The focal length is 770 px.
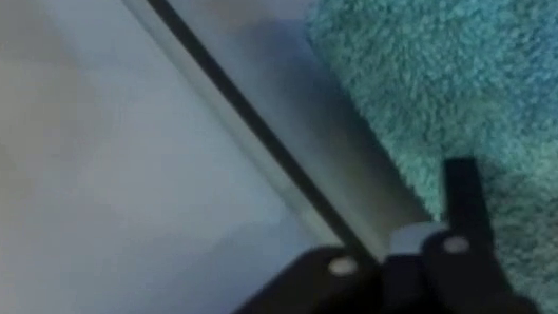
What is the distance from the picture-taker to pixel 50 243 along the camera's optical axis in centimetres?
12.1

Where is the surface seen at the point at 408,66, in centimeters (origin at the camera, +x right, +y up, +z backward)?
(2.8, 2.0, -16.8)

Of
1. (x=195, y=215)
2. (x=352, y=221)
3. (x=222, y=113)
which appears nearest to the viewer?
(x=195, y=215)

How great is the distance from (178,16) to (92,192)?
67 millimetres

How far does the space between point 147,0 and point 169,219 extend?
63 mm

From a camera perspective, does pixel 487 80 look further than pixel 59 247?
Yes

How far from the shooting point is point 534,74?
15.8 centimetres

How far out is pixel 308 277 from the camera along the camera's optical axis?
0.389 ft

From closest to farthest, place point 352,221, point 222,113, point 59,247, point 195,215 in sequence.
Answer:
point 59,247
point 195,215
point 222,113
point 352,221

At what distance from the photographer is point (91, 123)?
0.137 m

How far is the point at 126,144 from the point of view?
0.139 metres

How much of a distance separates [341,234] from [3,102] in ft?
0.282

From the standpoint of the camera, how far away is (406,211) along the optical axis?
0.216m

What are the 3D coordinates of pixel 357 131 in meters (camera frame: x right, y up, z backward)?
(0.022, 0.007, -0.221)

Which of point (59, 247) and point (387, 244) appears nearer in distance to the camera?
point (59, 247)

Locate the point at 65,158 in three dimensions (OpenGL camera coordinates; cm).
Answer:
(-3.3, 0.0, -13.0)

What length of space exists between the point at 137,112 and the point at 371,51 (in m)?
0.055

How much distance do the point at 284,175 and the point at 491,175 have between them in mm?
46

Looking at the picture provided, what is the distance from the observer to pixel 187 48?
0.182 meters

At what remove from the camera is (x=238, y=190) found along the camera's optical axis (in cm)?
15.4

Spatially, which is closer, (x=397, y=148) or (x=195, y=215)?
(x=195, y=215)

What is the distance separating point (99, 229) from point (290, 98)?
8.5 centimetres

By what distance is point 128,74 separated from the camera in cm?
14.7
